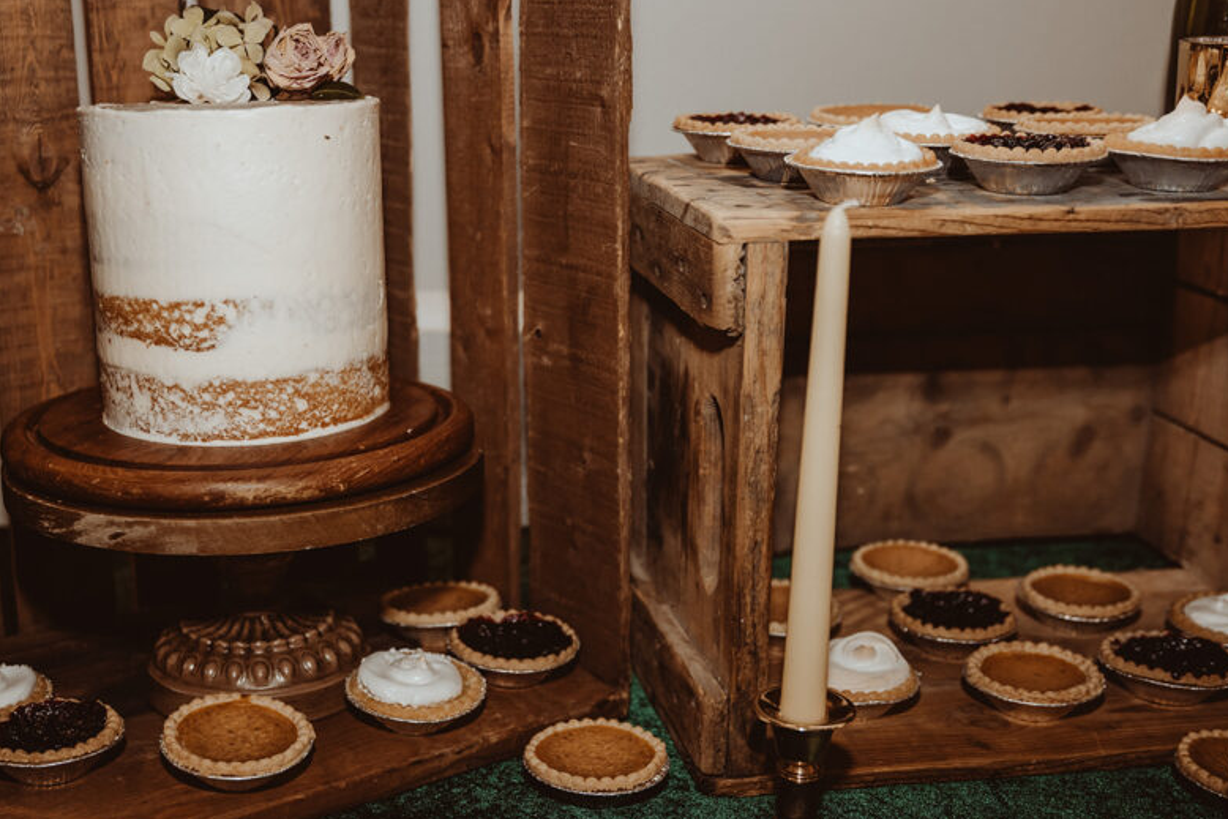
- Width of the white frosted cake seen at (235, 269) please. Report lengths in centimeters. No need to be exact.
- 14 centimetres
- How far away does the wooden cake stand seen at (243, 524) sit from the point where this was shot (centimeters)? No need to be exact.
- 105 centimetres
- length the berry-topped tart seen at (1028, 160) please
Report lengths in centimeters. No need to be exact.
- 8 centimetres
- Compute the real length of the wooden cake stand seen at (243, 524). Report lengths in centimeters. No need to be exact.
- 23 centimetres
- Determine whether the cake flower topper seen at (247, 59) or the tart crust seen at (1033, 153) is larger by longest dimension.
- the cake flower topper
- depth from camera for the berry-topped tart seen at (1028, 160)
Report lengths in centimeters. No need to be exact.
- 108 centimetres
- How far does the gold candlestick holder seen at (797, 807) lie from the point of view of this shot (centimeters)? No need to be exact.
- 104 centimetres
